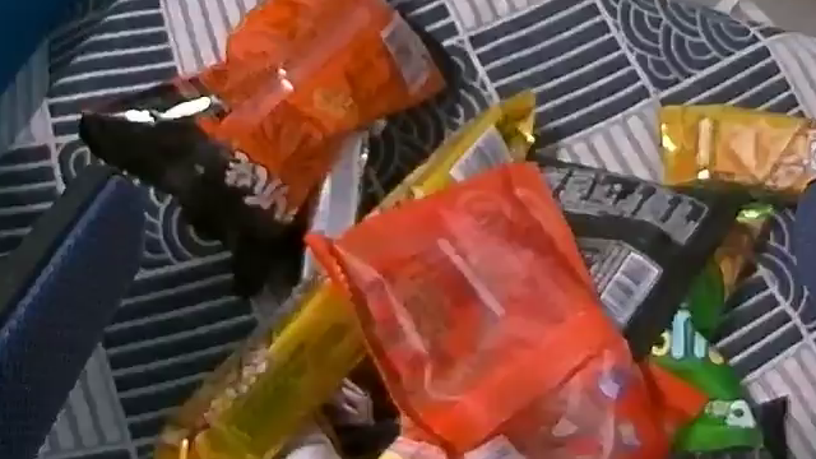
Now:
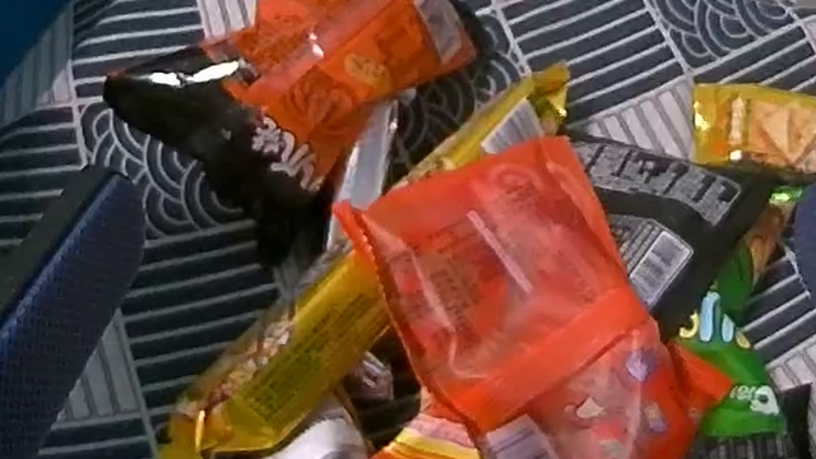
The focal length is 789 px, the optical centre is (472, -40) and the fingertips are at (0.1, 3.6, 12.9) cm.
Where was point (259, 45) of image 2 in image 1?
[229, 80]
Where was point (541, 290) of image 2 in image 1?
[513, 313]
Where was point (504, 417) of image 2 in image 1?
[480, 438]
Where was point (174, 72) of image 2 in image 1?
[147, 109]
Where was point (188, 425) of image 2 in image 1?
[172, 453]
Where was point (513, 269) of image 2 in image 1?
[484, 294]
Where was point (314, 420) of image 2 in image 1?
[295, 446]
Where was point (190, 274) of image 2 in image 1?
[169, 307]
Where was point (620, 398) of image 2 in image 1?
[593, 417]
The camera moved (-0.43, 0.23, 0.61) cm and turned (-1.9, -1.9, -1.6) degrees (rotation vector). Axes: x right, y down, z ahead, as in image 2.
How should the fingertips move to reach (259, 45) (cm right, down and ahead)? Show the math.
In image 1: (229, 80)
Lens distortion: small
Corrected for the turn = (229, 80) rotated by (1.9, 1.9, 1.6) degrees = (256, 46)
Parallax in x = 256 - 259 = -3 px, too small to triangulate
Depth by eye ≈ 29.8 cm
Right of the camera ≈ -8.3 cm
Down from the camera ≈ 3.3 cm
From the fingertips = (right, down, depth) - fingertips = (-8.3, 3.3, 29.8) - (0.1, 3.6, 12.9) = (-8.4, -0.3, 16.9) cm
If I closed now, would that point be between the fingertips? no
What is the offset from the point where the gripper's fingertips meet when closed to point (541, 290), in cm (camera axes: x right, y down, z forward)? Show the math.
In image 1: (513, 313)
Lens distortion: too large to triangulate
Depth by eye ≈ 24.7 cm
Right of the camera ≈ 2.3 cm
Down from the camera ≈ 11.1 cm
From the fingertips = (right, down, depth) - fingertips = (2.3, 11.1, 24.7) - (0.1, 3.6, 12.9) = (2.2, 7.5, 11.8) cm
If I closed now, would that point be between the fingertips? no
